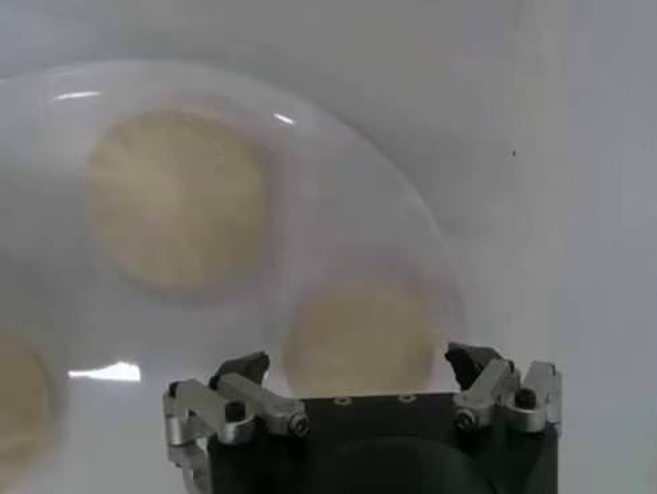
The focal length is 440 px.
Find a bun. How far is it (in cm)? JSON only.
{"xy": [360, 336], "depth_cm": 23.4}
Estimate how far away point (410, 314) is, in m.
0.24
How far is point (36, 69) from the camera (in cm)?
18.9
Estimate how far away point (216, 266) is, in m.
0.21
